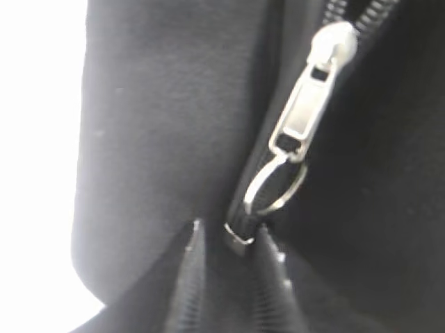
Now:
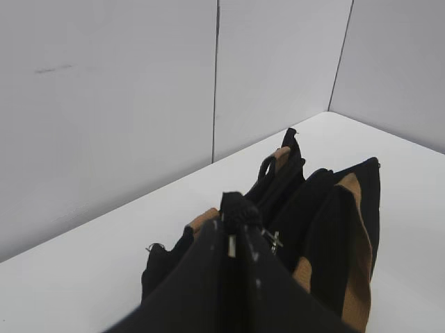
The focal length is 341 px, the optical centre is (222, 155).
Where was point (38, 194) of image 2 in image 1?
out of view
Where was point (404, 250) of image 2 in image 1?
out of view
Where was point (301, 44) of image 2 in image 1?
out of view
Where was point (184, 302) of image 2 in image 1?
on the gripper
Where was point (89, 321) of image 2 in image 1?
out of view
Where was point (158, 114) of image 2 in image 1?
out of view
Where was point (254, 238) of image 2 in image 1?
on the gripper
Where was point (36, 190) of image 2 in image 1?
out of view
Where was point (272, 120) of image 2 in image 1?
out of view
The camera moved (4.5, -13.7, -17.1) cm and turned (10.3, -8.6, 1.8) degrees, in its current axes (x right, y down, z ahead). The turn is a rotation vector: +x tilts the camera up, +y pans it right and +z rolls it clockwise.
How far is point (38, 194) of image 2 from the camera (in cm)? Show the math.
In image 1: out of view, so can't triangulate
Depth by eye ≈ 45.7 cm
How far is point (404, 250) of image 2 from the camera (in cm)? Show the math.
In image 1: out of view, so can't triangulate
Depth by eye ≈ 48.0 cm
